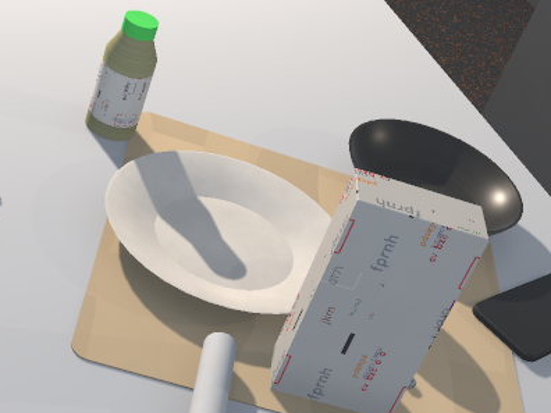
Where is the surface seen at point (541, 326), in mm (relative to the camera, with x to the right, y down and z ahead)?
(239, 107, 1016)

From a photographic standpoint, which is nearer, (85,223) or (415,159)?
(85,223)

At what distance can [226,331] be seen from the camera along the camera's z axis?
87.8cm

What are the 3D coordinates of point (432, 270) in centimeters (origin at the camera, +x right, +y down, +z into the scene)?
(10.7, 4.4, 77.6)

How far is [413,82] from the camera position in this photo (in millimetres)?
1363

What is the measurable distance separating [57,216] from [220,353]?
0.660 feet

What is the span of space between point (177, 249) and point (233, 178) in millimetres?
122

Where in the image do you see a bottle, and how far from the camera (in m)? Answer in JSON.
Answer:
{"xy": [124, 78], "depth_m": 1.005}

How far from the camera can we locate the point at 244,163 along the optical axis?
1.044 meters

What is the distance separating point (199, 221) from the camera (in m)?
0.977

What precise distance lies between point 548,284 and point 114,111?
437mm

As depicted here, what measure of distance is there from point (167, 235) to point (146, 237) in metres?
0.024

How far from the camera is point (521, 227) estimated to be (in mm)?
1168

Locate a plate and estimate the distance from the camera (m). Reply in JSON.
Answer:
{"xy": [217, 227], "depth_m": 0.979}

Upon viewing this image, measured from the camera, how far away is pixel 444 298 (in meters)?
0.789

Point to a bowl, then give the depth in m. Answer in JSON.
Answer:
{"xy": [437, 167], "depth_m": 1.181}

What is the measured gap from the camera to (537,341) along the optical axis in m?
0.994

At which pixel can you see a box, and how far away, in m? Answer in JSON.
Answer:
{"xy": [376, 294], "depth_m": 0.789}

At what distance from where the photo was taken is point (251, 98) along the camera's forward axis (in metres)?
1.196
